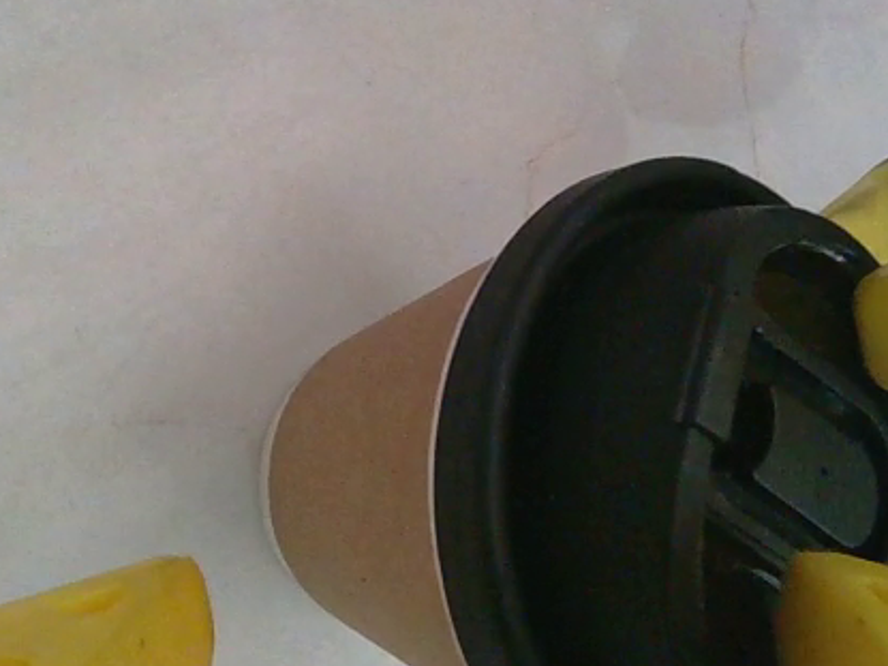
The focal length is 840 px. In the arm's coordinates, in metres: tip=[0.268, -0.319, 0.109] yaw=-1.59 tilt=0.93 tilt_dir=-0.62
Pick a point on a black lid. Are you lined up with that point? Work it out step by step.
Black lid: at (664, 416)
Spot straight below the gripper: (492, 599)
Offset right in the image ≈ 0.005 m
Offset up in the image ≈ 0.018 m
Image right, in the arm's axes = (cos(yaw), sin(yaw)) = (cos(-1.59), sin(-1.59)) = (-0.019, -1.000)
Image up, in the arm's axes = (-sin(yaw), cos(yaw)) = (1.000, -0.019)
Move = offset right × image right + offset up × image up = 0.005 × (-0.019, -1.000) + 0.018 × (1.000, -0.019) = (0.018, -0.005) m
New position = tip + move = (0.268, -0.319) + (0.018, -0.005) = (0.286, -0.324) m
Distance to move = √(0.018² + (-0.005)²) = 0.019 m
Lined up (within 0.02 m)? 0.019 < 0.02, so yes
